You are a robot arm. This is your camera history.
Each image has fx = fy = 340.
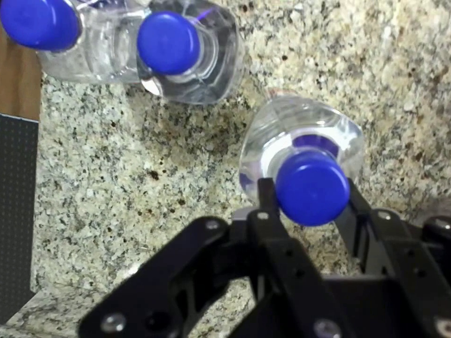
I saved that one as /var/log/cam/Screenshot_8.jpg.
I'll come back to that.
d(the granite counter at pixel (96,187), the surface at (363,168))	0.290 meters
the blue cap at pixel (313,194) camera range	0.137 meters
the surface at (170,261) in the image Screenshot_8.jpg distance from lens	0.101 meters
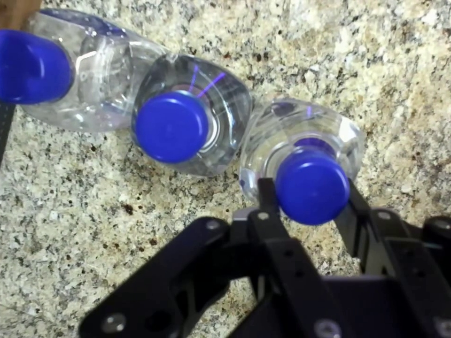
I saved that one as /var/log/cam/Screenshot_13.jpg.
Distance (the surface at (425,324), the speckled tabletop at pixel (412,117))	0.285 meters
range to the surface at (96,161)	0.341 meters
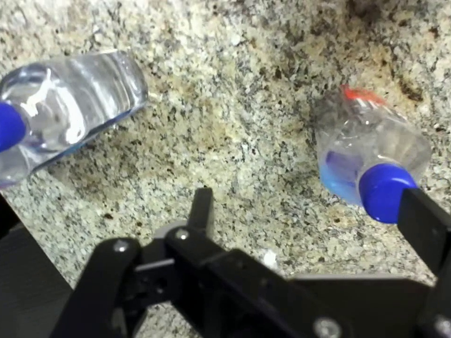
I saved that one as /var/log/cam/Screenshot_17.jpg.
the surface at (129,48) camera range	0.364 meters
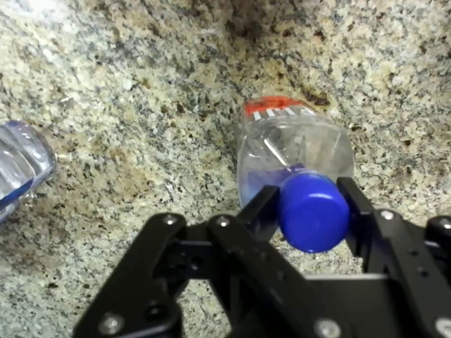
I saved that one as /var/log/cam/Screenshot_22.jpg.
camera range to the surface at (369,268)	0.123 meters
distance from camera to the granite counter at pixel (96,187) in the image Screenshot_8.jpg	0.390 meters
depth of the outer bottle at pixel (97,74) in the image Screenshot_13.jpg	0.177 meters
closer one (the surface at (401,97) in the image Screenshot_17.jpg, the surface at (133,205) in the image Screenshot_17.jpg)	The surface at (401,97) in the image Screenshot_17.jpg
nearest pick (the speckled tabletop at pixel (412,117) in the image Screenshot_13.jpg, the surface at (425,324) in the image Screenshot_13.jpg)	The surface at (425,324) in the image Screenshot_13.jpg
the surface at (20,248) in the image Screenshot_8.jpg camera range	1.407 meters
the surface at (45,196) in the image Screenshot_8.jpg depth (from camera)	0.398 meters
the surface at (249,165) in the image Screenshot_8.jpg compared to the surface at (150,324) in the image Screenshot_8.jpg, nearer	The surface at (150,324) in the image Screenshot_8.jpg
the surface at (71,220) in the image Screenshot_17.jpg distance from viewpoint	0.470 meters
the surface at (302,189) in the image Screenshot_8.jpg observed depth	0.137 meters
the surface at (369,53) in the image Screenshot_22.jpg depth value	0.298 meters
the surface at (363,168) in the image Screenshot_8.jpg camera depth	0.355 meters
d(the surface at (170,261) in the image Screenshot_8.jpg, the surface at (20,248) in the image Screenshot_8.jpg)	1.553 meters
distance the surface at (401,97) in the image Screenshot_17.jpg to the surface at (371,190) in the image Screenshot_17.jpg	0.189 meters
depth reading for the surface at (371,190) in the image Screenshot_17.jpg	0.182 meters
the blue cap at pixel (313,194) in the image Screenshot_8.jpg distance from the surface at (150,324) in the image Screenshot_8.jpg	0.080 meters
